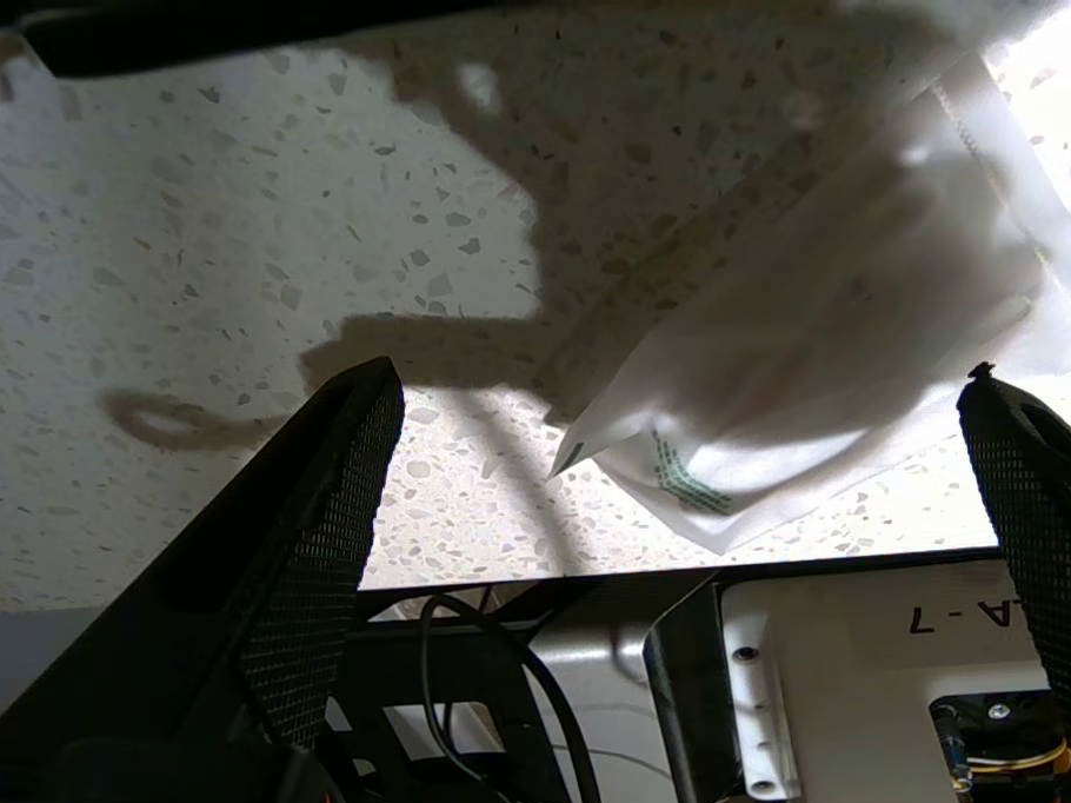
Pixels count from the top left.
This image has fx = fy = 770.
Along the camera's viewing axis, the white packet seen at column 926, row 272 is 5 in out.
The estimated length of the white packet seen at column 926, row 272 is 4 in.
